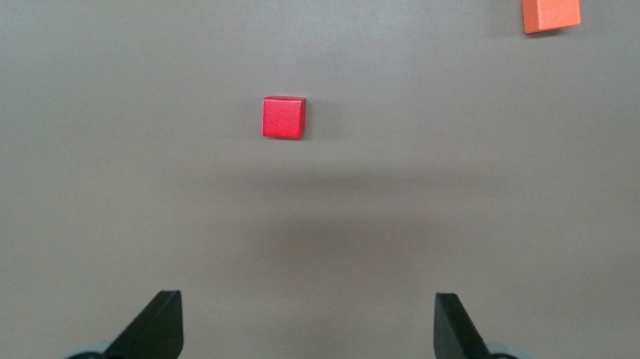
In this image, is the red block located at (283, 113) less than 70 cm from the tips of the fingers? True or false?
True.
